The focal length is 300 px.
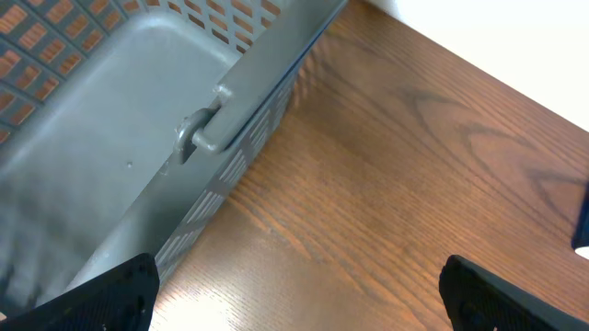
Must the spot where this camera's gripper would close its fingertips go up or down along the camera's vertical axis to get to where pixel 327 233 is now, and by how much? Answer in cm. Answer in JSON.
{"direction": "down", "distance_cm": 4.9}

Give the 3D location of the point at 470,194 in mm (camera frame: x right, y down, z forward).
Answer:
(227, 37, 389)

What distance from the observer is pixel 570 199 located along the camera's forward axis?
39.5 cm

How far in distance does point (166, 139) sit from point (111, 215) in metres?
0.109

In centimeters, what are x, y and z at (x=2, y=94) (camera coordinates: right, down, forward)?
(-30.9, -7.5, 31.0)

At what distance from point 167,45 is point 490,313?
43.9 cm

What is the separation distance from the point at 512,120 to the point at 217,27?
1.357 ft

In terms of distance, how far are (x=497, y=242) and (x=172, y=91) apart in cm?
46.0

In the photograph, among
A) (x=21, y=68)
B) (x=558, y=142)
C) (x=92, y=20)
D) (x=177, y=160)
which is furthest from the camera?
(x=558, y=142)

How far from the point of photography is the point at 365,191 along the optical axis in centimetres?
38.1

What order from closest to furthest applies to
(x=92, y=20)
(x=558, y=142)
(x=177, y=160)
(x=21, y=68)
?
(x=177, y=160) < (x=21, y=68) < (x=92, y=20) < (x=558, y=142)

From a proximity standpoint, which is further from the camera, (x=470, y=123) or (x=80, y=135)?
(x=470, y=123)

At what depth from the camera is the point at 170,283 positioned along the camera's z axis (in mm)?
346

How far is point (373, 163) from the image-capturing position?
1.274 ft

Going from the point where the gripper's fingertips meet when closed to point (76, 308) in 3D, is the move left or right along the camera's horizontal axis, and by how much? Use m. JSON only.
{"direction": "left", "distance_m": 0.047}

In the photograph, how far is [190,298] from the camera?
344mm

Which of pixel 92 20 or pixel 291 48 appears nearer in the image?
pixel 291 48

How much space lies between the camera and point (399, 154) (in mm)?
393

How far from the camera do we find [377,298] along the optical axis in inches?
14.04

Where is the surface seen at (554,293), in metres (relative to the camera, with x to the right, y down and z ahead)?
(0.322, 0.160, 0.370)

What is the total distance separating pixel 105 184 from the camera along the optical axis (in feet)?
1.165

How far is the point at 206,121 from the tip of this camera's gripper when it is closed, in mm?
57

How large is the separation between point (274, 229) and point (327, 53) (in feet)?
0.816

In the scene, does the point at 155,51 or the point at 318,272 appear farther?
the point at 155,51

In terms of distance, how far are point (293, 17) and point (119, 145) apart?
33.2 centimetres

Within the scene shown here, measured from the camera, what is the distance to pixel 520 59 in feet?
1.240

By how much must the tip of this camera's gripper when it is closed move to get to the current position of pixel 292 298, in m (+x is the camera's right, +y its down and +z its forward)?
(-0.005, 0.122, 0.256)
